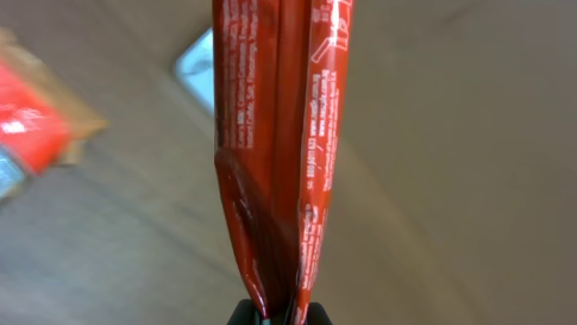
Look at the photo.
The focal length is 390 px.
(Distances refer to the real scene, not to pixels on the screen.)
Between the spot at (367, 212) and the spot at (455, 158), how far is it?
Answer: Somewhere around 13.6 cm.
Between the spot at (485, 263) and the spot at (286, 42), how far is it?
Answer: Somewhere around 64.1 cm.
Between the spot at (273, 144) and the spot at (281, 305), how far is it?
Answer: Somewhere around 3.5 cm.
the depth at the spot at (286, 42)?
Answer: Close to 7.8 cm.
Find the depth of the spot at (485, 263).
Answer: Roughly 60.5 cm from the viewpoint.
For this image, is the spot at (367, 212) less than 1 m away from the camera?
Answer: yes
